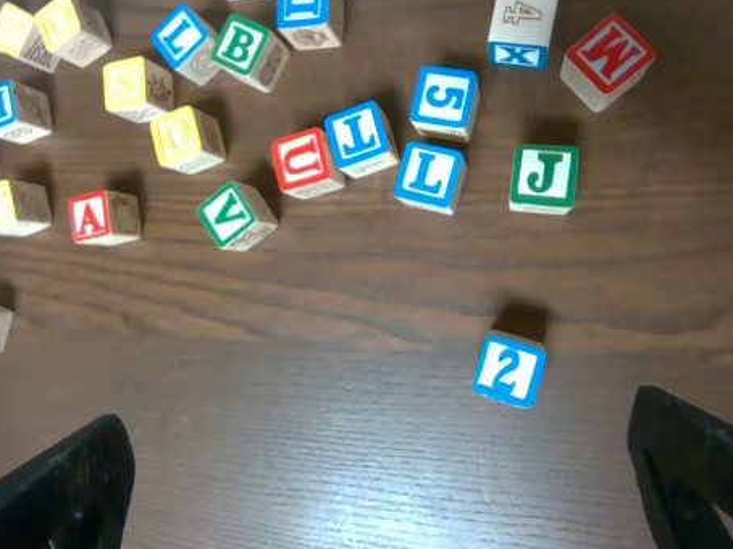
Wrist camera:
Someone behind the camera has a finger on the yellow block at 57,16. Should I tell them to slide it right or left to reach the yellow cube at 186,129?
right
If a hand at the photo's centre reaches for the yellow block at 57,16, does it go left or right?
left
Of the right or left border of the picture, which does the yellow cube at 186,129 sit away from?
right
